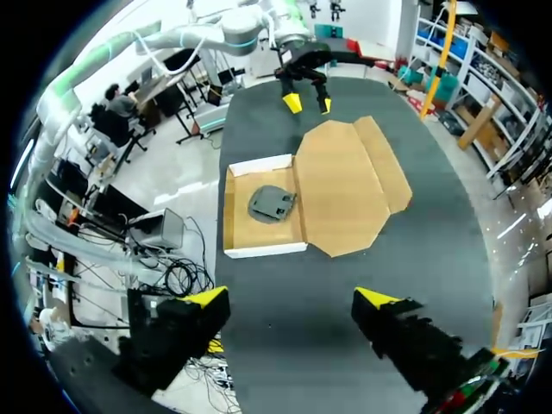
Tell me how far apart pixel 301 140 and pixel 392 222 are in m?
0.304

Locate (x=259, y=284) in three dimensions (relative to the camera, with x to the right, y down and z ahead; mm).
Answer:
(-54, 116, 317)

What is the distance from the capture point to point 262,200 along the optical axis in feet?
1.174

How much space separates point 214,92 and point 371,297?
1892 mm

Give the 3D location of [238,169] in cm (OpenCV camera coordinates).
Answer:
(-11.3, -11.6, 38.4)

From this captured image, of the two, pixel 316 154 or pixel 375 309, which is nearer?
pixel 375 309

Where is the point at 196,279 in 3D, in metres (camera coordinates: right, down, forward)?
(-0.568, 0.355, 0.970)

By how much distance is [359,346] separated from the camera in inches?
9.98

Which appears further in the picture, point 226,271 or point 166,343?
point 226,271

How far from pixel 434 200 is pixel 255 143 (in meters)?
0.496

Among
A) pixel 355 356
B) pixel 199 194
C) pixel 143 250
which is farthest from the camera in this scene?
pixel 199 194

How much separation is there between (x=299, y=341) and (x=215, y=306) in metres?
0.257

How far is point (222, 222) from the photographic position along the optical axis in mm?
374

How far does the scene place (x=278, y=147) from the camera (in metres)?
0.439

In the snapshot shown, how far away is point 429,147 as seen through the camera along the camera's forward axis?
41.2 cm

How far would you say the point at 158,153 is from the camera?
170.1 cm

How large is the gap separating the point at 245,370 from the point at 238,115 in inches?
27.91

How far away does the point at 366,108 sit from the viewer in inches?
19.40

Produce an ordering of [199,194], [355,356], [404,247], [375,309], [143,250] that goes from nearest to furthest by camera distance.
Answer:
[375,309] < [355,356] < [404,247] < [143,250] < [199,194]

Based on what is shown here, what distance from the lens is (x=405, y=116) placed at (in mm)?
476

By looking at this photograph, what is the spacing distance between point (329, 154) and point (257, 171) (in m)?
0.168

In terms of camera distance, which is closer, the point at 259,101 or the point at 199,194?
the point at 259,101

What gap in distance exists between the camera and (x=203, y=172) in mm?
1436
